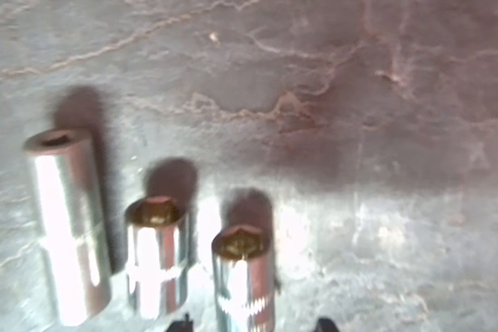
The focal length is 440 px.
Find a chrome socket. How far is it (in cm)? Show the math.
Location: (60, 151)
Endpoints: (55, 130), (87, 319)
Size in the image = sqrt((87 - 55)**2 + (319 - 130)**2) = 192 px
Physical size ~ 4.9 cm
Distance = focal length * physical size / size in the image = 440 * 4.9 / 192 = 11.2 cm
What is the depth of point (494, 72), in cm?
11.0
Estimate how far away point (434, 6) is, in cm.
10.6
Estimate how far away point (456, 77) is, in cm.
11.1
